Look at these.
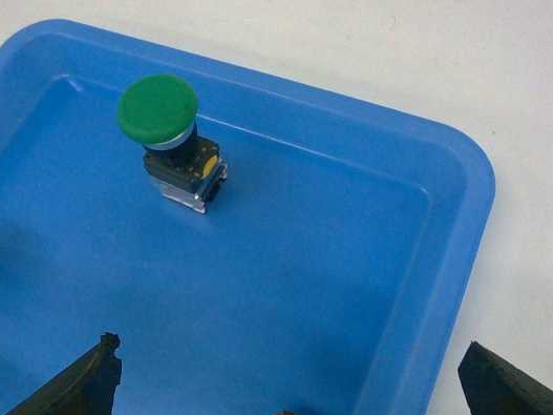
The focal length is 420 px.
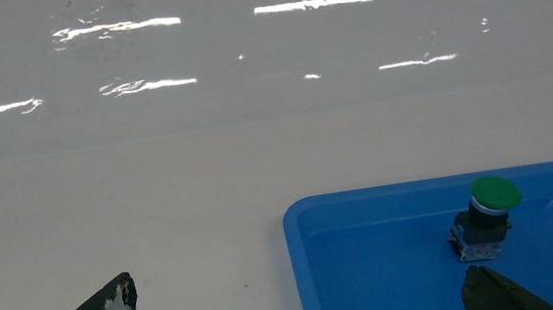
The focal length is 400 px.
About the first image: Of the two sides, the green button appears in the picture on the left.
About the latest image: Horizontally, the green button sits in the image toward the right.
